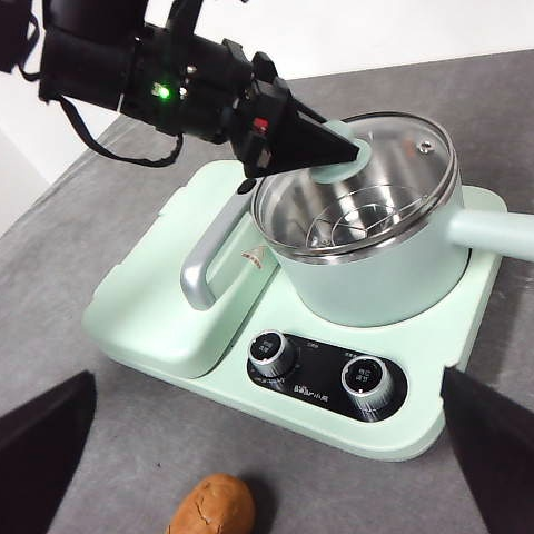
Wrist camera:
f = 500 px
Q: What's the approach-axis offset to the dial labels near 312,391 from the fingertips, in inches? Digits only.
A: 8.4
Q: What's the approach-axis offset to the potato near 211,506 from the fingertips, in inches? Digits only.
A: 6.7
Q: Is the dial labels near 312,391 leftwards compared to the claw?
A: Nope.
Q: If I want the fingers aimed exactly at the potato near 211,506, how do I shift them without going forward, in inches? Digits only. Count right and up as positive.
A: -1.6, -8.6
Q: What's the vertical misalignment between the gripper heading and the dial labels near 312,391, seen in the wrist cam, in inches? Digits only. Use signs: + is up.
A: -6.0
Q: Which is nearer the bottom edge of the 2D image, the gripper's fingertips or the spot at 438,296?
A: The gripper's fingertips.
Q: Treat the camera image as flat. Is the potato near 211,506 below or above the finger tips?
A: Below.
